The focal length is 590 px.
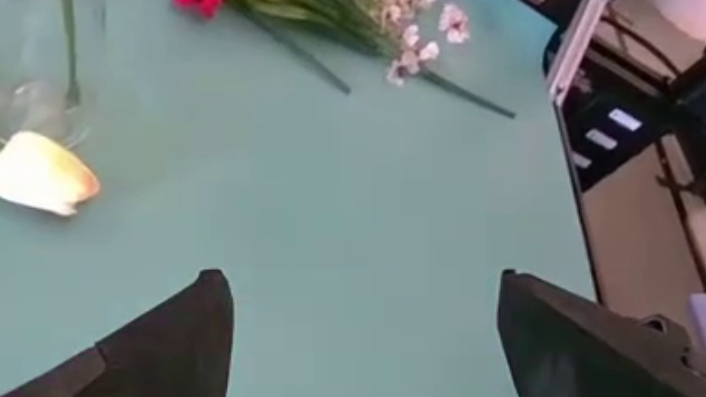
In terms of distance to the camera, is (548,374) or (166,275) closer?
(548,374)

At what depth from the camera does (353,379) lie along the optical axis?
32.6 cm

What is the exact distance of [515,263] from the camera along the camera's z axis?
0.46 m

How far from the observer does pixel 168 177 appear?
33.6 centimetres

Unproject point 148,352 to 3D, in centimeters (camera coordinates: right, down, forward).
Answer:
(-2.5, 1.9, 7.1)

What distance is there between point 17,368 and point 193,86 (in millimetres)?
209

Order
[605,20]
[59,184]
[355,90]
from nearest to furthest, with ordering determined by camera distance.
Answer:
[59,184]
[355,90]
[605,20]

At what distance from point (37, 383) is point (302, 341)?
0.27 metres

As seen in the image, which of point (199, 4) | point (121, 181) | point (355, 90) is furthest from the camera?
point (355, 90)

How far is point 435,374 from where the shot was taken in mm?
359

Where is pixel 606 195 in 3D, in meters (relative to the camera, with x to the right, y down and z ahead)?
(1.058, -0.012, 2.530)

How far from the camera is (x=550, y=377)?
0.296ft

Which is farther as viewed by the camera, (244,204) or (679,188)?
(679,188)

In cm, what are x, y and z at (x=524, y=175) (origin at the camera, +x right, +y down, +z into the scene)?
(15.2, -2.0, 53.4)

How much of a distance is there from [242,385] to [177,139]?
0.501 ft

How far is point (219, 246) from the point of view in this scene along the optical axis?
328 millimetres

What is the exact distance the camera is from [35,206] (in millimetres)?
273

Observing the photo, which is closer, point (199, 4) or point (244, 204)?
point (244, 204)

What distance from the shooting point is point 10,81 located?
1.029ft

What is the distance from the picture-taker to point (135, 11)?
39.5cm

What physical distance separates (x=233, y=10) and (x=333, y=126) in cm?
12.2

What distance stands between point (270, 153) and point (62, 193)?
0.14 m
